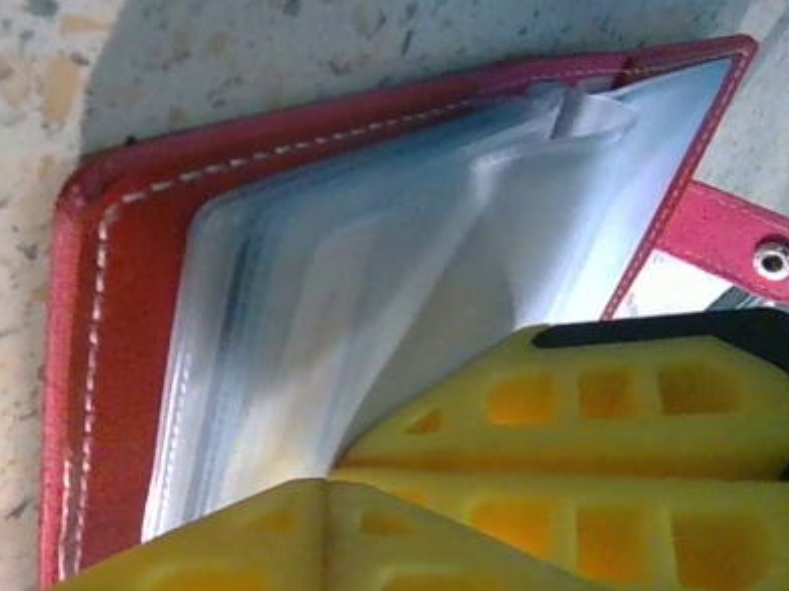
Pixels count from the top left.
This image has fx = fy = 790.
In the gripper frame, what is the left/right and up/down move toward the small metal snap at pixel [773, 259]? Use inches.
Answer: Go 4.6 in to the right and 1.0 in down.
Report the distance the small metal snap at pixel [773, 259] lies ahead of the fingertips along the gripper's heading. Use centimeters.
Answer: Close to 11.4 cm.
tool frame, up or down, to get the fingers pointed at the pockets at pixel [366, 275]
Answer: In the gripper's frame, the vertical direction toward the pockets at pixel [366, 275] is up.
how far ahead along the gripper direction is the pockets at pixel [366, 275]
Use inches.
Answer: The pockets at pixel [366, 275] is 0.6 in ahead.
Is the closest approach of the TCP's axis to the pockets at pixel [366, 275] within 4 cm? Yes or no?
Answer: Yes
